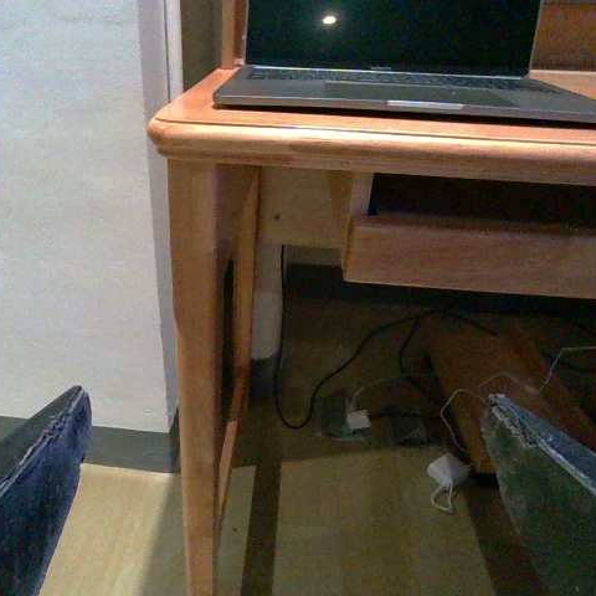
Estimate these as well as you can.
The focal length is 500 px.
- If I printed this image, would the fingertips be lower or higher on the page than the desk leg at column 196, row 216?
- lower
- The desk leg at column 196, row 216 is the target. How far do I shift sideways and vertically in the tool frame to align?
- 41 mm left / 56 mm down
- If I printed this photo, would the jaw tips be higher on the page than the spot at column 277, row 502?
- yes
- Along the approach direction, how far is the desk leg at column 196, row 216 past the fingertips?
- 269 mm
